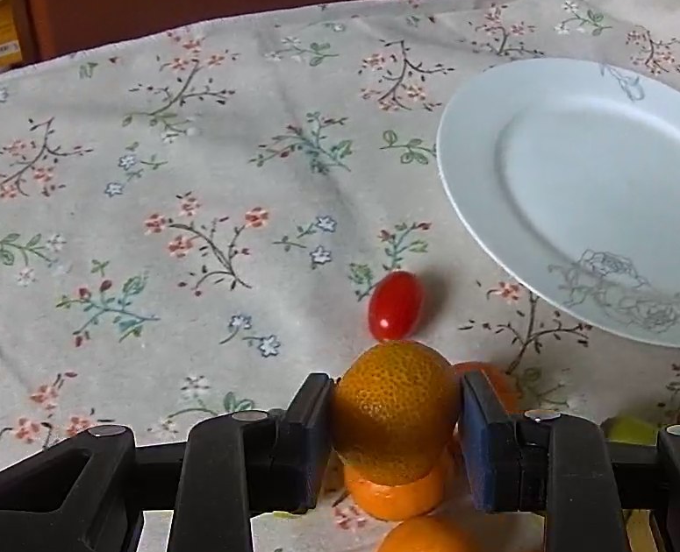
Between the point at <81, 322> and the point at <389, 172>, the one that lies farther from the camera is the point at <389, 172>.
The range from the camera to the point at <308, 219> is 28.9 cm.
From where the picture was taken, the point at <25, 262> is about 26.5 cm away.
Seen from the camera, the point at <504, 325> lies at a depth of 26.4 cm.
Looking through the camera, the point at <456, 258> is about 28.5 cm away.
